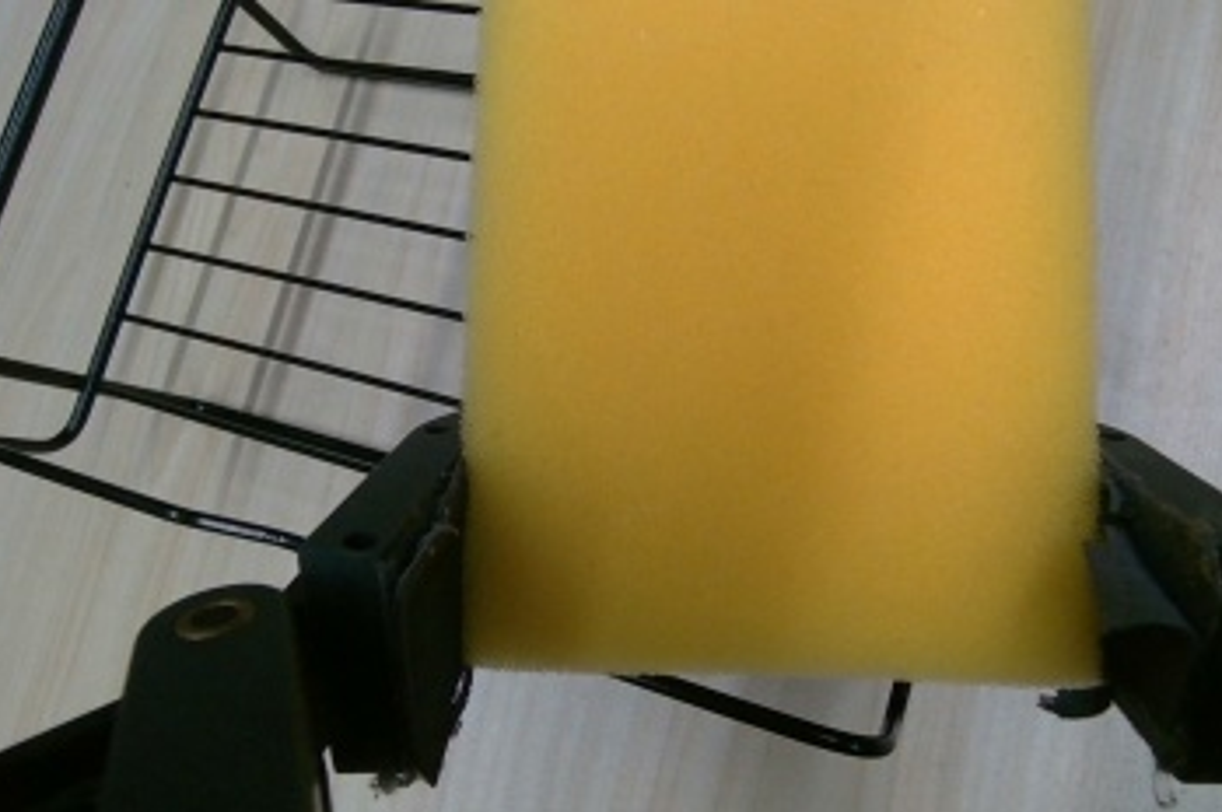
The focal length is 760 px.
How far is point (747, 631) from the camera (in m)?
0.080
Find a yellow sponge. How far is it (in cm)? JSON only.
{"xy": [782, 376], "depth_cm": 8.1}
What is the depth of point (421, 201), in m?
0.210
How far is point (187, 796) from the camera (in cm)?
4.8
